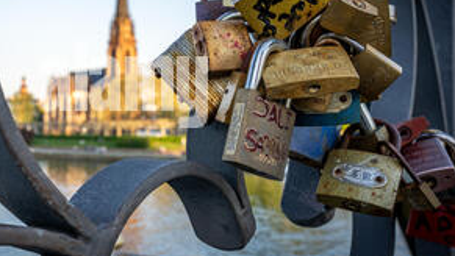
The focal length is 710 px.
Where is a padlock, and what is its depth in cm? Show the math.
Location: (260, 124)
Edges: (260, 175), (261, 41)
Apparent size = √((261 − 260)² + (175 − 41)²) = 134 px
Actual size ≈ 7.2 cm
Depth = focal length × actual size ÷ apparent size = 710 × 7.2 ÷ 134 = 38.1 cm
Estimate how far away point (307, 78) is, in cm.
38.0
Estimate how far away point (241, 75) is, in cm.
39.5
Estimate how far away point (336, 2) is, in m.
0.401
